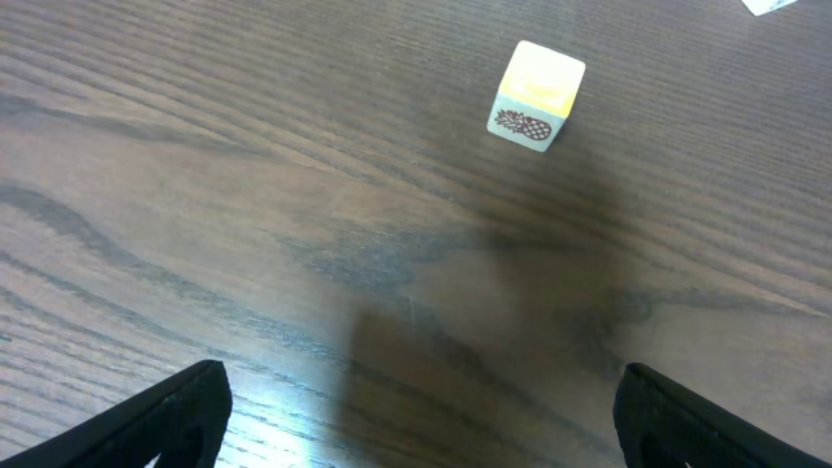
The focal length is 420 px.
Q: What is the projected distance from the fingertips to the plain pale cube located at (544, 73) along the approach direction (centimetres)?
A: 11.2 centimetres
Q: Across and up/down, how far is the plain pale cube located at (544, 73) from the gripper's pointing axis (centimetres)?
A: Right by 5.1 centimetres, up by 5.6 centimetres
